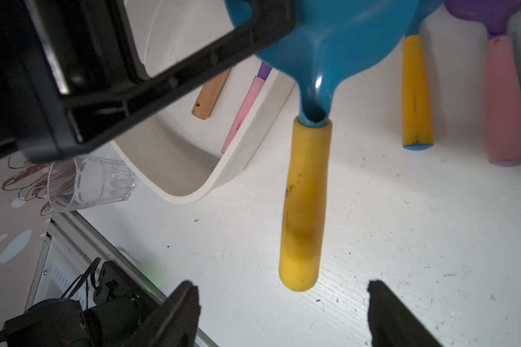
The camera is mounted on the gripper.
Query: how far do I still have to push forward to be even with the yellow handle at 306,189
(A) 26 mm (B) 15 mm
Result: (A) 26 mm
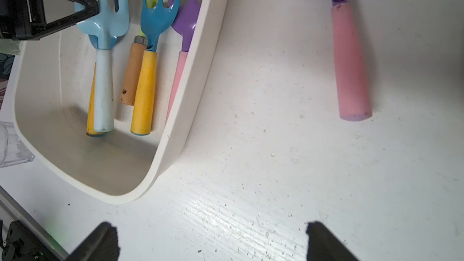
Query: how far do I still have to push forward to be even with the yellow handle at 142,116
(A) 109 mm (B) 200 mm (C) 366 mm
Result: (B) 200 mm
